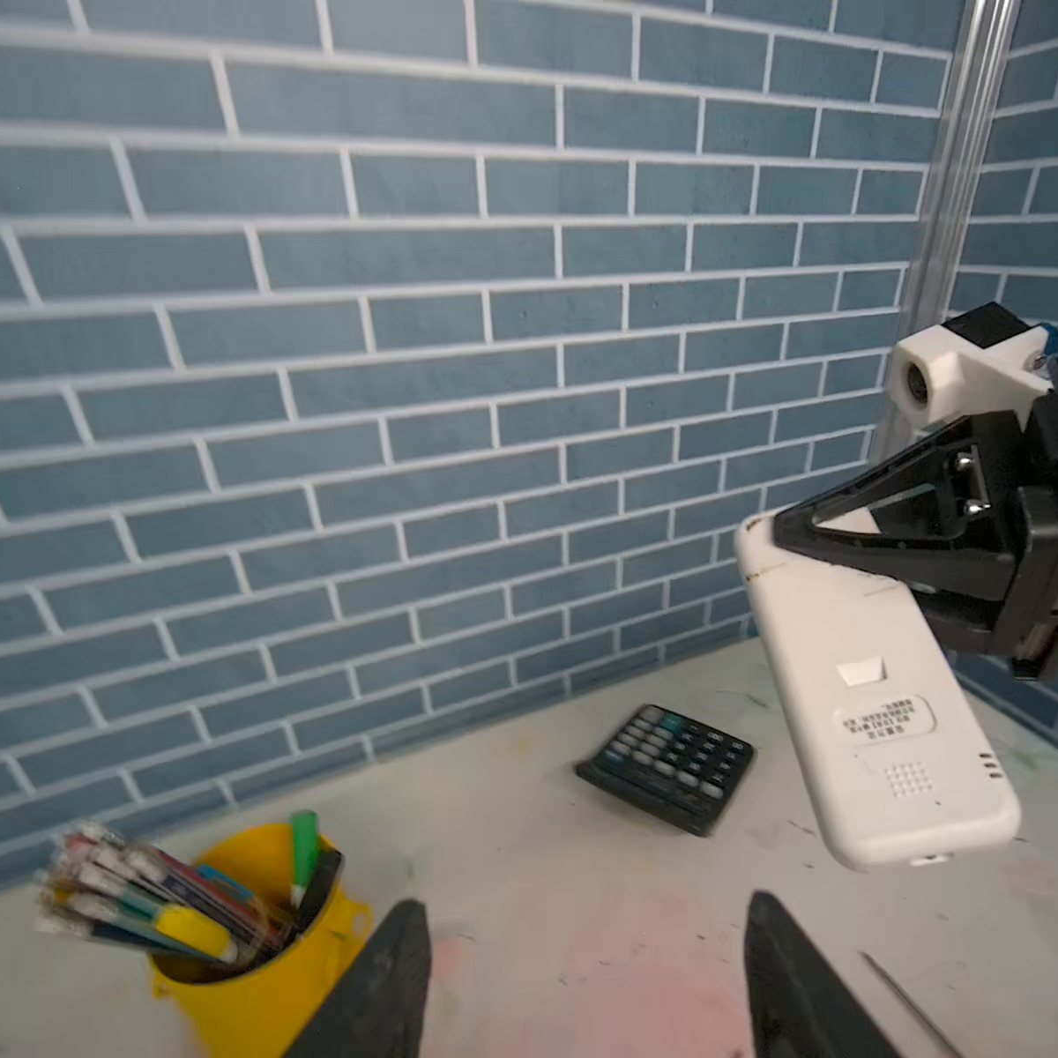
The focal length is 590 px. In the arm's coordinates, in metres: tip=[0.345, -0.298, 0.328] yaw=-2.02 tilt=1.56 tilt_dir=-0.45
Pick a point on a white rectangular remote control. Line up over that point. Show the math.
White rectangular remote control: at (882, 725)
Spot straight below the gripper: below the picture
Error right in the picture ≈ 0.100 m
Error up in the picture ≈ 0.089 m
Picture right, in the arm's axes = (cos(yaw), sin(yaw)) = (cos(-2.02), sin(-2.02)) = (-0.434, -0.901)
Picture up, in the arm's axes = (-sin(yaw), cos(yaw)) = (0.901, -0.434)
Move = error right · picture right + error up · picture up = 0.100 · (-0.434, -0.901) + 0.089 · (0.901, -0.434) = (0.037, -0.129) m
Target = tip + move = (0.345, -0.298) + (0.037, -0.129) = (0.382, -0.427) m
Distance to move = √(0.037² + (-0.129)²) = 0.134 m
Lined up before moving (within 0.02 m)? 0.134 ≥ 0.02, so no
